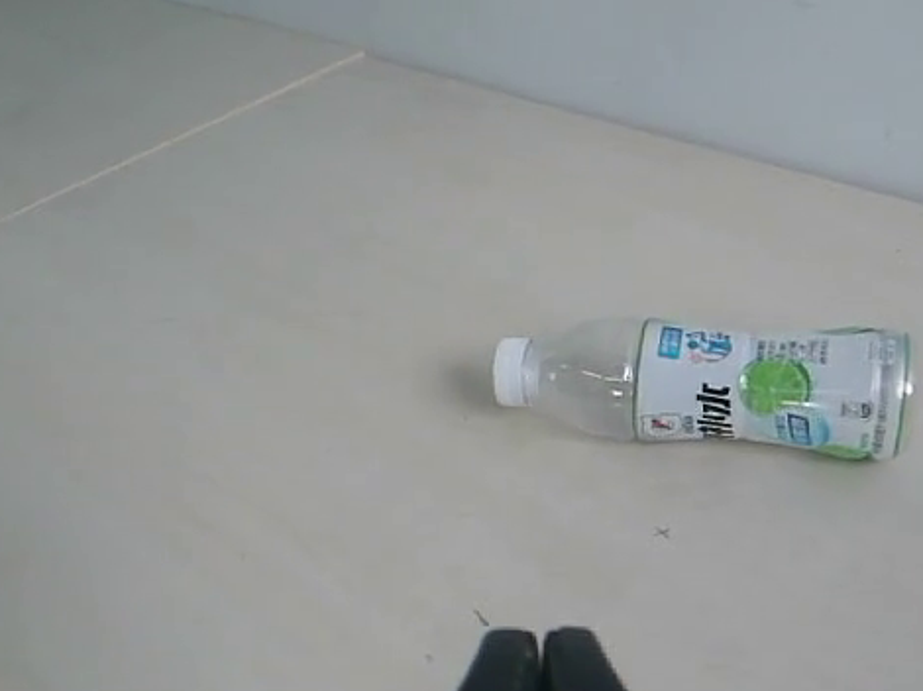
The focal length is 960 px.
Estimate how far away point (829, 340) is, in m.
0.51
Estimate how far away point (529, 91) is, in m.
0.93
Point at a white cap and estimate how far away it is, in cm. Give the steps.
Position in the image: (509, 356)
Endpoints: (510, 405), (512, 338)
Size in pixels = √((512 − 510)² + (405 − 338)²) = 67 px
True size ≈ 3.9 cm
Depth = focal length × true size / size in pixels = 960 × 3.9 / 67 = 55.9 cm
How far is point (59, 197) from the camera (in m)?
0.88
